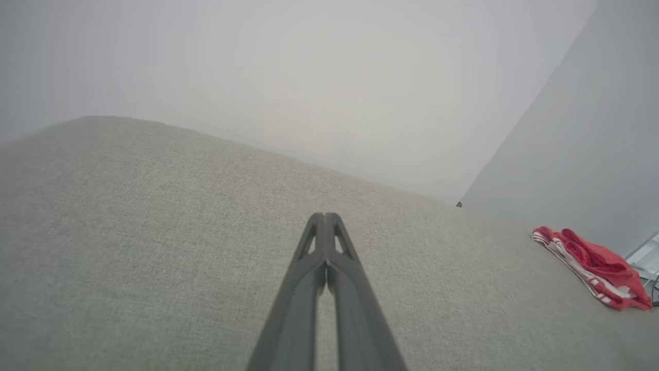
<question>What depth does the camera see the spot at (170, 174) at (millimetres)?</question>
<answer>286</answer>
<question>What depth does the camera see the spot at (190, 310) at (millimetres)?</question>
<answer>174</answer>
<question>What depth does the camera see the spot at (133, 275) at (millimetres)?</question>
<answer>181</answer>
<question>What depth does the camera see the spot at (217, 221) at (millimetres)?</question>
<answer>246</answer>
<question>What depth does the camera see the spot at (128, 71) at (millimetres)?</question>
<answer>551</answer>
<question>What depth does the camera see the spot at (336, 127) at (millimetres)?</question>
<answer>642</answer>
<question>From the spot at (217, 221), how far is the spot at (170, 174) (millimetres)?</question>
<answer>96</answer>
